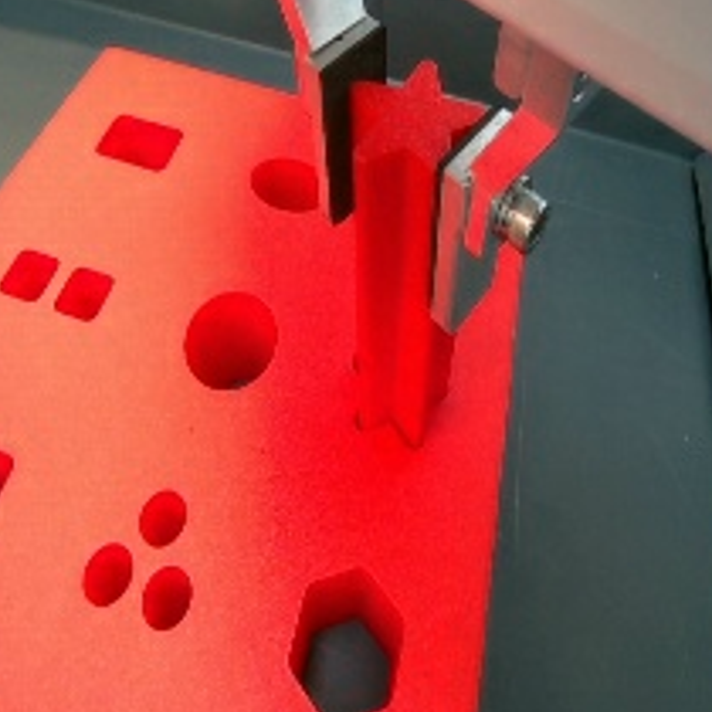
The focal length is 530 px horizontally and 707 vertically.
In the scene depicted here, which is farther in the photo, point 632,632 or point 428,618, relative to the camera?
point 632,632

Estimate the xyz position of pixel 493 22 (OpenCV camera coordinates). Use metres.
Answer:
(0.086, -0.157, 0.325)

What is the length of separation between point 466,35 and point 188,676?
0.31 m

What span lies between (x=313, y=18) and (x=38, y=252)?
0.528 feet

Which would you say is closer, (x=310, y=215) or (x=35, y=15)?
(x=310, y=215)

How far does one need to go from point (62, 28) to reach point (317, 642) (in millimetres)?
363

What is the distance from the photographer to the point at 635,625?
0.723 ft

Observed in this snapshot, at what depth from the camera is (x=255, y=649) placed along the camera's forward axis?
0.16 metres

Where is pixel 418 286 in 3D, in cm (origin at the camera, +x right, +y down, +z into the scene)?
(1.7, -1.4, 14.0)

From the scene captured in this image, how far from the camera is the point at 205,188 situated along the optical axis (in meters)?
0.24

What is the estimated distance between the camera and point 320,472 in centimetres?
18.8

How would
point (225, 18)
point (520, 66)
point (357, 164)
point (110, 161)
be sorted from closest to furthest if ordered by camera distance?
point (520, 66) < point (357, 164) < point (110, 161) < point (225, 18)

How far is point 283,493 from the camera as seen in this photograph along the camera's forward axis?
0.18 m

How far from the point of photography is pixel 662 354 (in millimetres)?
281

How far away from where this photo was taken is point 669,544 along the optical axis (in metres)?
0.24

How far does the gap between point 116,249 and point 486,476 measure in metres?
0.17

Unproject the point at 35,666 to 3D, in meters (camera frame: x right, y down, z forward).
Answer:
(-0.094, 0.068, 0.158)

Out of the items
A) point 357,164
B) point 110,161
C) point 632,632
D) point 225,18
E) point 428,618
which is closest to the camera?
point 357,164

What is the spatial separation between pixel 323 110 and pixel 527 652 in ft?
0.58

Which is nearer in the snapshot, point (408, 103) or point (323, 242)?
point (408, 103)

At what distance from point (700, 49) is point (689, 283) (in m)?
0.29

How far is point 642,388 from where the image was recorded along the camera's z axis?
0.887 feet

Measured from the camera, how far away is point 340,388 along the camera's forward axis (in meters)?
0.20
